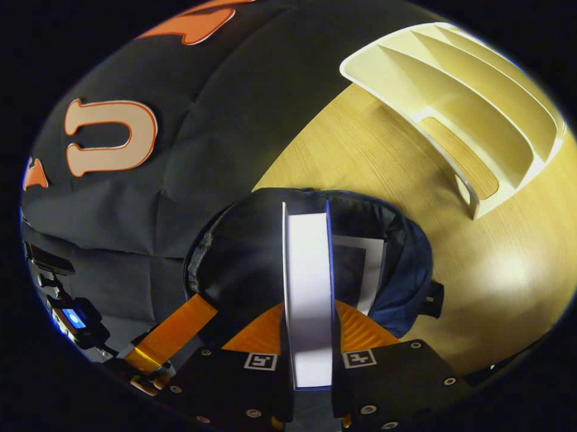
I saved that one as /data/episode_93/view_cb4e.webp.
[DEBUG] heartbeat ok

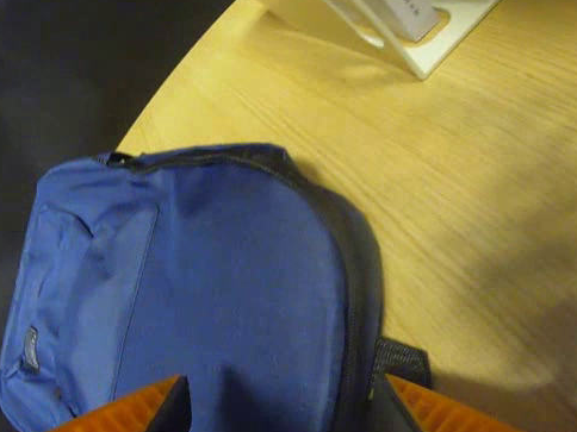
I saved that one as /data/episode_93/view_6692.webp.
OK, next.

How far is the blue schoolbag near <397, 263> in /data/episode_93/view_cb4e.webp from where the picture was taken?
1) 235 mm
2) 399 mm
1)

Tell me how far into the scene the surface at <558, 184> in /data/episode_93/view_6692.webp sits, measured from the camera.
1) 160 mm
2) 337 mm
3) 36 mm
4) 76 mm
1)

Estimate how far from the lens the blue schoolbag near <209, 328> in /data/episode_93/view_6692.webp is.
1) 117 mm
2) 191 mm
2)

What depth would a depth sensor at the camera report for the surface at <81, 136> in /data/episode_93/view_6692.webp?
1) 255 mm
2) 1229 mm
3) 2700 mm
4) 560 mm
4)

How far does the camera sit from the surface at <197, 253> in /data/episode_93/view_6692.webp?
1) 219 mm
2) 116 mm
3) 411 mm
1)

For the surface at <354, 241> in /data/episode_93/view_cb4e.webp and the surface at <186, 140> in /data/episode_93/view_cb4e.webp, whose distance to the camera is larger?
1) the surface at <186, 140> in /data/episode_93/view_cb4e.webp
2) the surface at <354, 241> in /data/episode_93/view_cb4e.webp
1)

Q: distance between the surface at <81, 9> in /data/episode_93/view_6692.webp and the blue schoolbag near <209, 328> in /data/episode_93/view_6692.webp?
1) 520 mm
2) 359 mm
1)

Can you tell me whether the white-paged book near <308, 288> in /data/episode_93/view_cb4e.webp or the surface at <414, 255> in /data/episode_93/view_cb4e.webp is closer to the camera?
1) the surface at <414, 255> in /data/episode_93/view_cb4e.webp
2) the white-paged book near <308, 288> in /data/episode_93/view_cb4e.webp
2)

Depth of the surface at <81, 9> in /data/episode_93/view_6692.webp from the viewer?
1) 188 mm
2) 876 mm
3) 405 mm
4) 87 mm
3)

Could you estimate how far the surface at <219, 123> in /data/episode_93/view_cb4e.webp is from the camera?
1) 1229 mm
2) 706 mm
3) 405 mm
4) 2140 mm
3)

